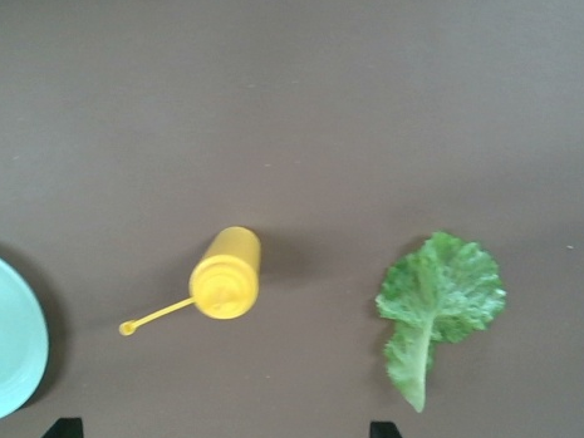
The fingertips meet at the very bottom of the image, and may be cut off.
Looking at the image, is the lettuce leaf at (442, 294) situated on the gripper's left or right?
right

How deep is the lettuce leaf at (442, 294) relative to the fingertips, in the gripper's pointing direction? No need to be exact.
30 centimetres

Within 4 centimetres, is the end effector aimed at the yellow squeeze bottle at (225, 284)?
yes

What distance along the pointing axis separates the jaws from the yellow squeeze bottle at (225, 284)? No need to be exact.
18 centimetres

